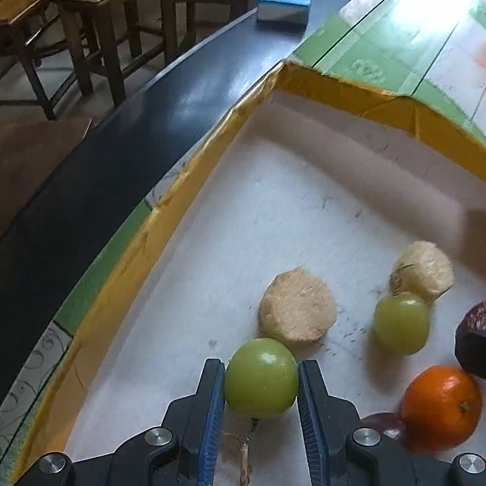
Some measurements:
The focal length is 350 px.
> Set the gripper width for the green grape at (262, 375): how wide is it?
Around 2.4 cm across.
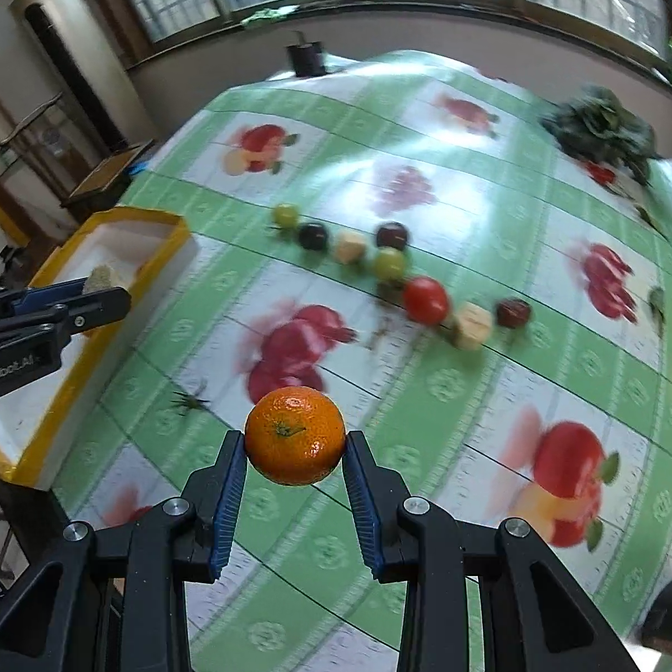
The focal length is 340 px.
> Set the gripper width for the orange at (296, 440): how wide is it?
Around 3.4 cm across.
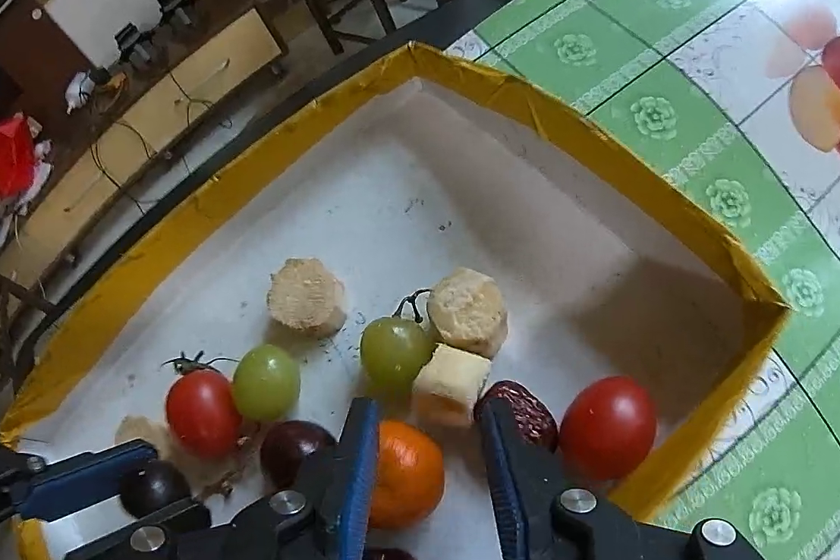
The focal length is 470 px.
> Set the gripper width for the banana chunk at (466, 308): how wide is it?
Around 2.7 cm across.
